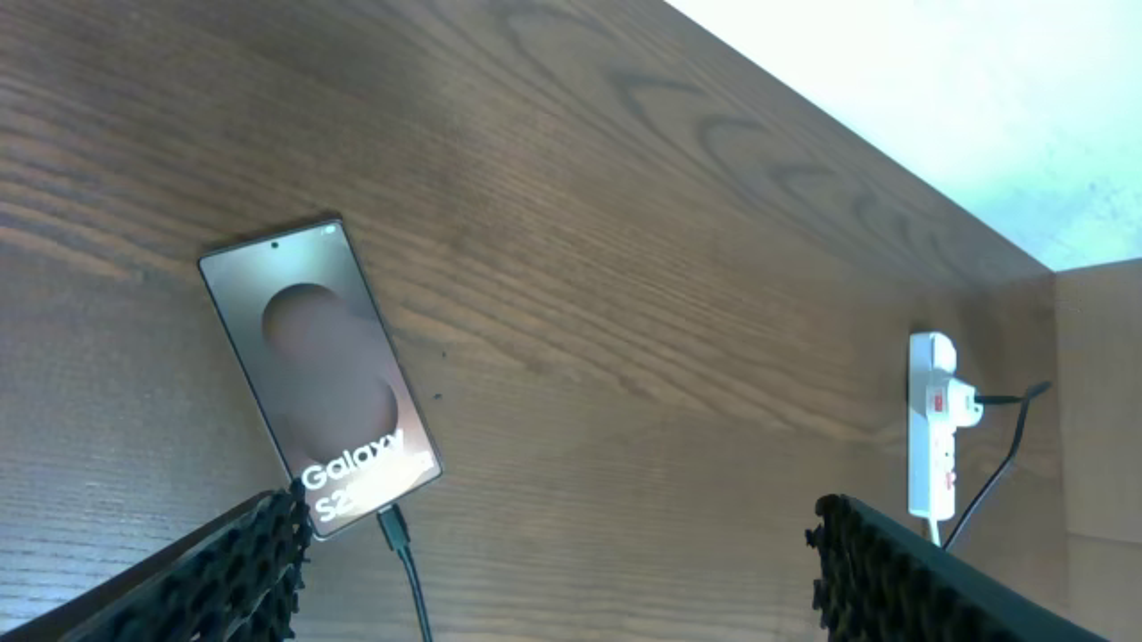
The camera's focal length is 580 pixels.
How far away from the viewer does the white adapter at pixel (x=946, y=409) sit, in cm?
Close to 61.3 cm.

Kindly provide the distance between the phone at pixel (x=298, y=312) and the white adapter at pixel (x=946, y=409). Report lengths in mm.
Approximately 630 mm.

